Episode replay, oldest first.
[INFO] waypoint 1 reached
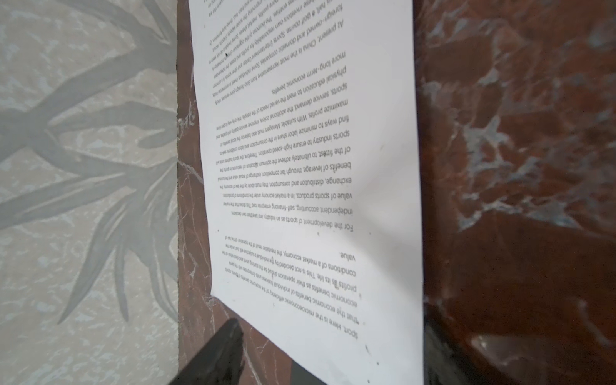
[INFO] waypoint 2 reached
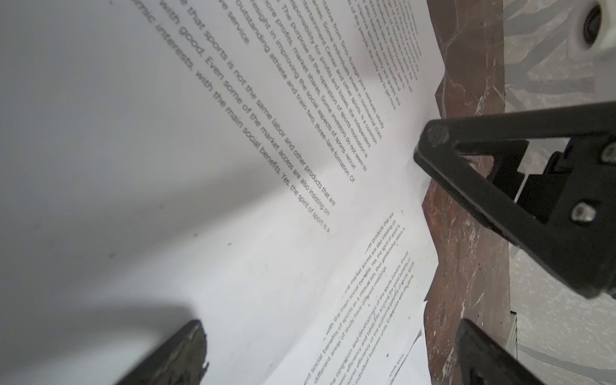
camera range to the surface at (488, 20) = 326 mm
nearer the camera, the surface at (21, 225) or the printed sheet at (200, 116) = the surface at (21, 225)
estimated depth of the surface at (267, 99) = 115 mm
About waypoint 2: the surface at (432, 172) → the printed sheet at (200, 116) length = 101 mm
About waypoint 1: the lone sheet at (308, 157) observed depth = 129 mm
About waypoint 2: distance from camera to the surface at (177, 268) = 95 mm
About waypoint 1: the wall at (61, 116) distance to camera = 303 mm
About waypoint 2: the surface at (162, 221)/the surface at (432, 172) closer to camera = the surface at (162, 221)
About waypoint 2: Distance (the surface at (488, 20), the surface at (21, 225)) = 465 mm
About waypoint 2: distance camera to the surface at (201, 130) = 98 mm
